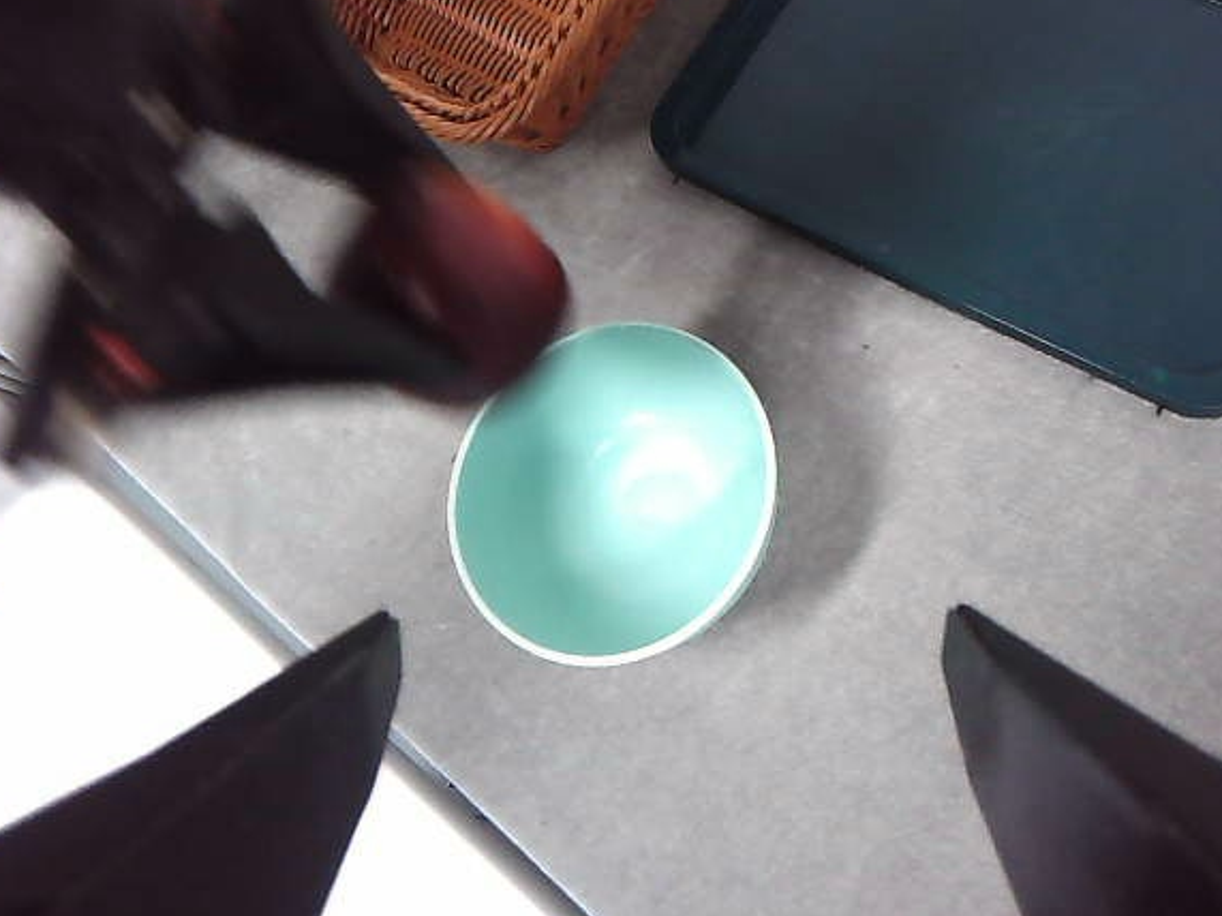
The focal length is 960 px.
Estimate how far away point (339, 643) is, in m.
0.11
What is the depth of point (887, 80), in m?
0.41
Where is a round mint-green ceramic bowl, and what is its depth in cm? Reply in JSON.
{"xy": [615, 484], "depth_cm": 38.8}
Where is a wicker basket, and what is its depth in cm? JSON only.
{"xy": [495, 41], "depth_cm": 47.5}
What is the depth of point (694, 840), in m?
0.33
